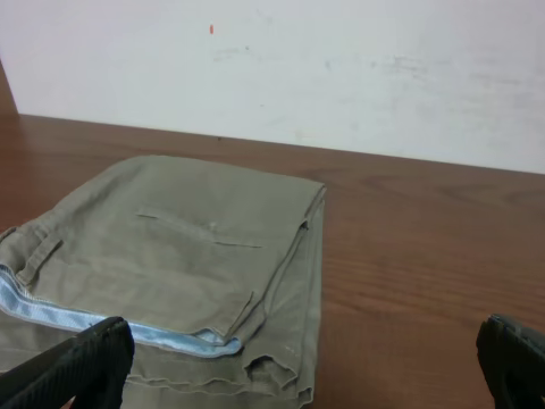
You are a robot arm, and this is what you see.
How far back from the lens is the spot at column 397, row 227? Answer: 42.5 centimeters
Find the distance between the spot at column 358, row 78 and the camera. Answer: 55.0 centimeters
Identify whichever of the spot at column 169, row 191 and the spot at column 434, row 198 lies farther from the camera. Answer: The spot at column 434, row 198
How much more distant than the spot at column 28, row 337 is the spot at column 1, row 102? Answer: 39.6 centimeters
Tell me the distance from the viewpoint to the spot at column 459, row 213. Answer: 46.0 centimeters
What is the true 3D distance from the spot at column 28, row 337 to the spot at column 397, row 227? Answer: 35.9 centimeters
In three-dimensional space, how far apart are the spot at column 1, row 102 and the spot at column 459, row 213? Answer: 75.7 centimeters
